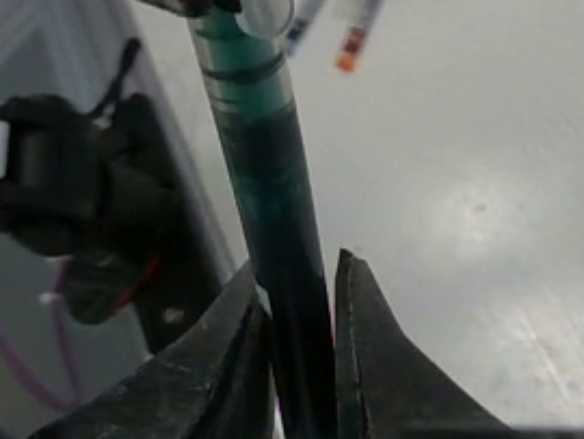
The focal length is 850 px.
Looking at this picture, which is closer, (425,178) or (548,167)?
(548,167)

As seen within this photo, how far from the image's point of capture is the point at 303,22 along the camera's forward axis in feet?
1.911

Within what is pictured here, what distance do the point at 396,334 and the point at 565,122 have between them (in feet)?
1.240

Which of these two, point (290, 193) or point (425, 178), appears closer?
point (290, 193)

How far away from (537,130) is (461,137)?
0.151ft

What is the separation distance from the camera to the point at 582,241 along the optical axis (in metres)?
0.435

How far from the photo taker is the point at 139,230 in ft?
1.894

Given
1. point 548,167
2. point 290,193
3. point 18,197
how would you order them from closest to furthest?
point 290,193 < point 548,167 < point 18,197

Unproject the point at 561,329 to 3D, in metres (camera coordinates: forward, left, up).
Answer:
(0.433, -0.139, -0.056)

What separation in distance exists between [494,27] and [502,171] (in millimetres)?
90

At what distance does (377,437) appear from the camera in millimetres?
75

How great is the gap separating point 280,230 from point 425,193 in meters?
0.394

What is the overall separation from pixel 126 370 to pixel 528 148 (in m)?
0.323

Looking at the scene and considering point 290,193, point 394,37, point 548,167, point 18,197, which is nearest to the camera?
point 290,193

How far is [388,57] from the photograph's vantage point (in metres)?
0.535

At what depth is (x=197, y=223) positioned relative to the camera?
0.593 meters

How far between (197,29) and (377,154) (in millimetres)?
436

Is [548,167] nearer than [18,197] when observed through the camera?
Yes

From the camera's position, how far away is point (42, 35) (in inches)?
30.02

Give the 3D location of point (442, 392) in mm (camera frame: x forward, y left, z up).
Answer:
(89, -16, -18)

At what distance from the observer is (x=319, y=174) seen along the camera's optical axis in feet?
1.802

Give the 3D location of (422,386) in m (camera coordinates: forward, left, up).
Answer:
(0.090, -0.014, -0.017)

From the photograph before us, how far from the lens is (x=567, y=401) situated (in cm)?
42.4
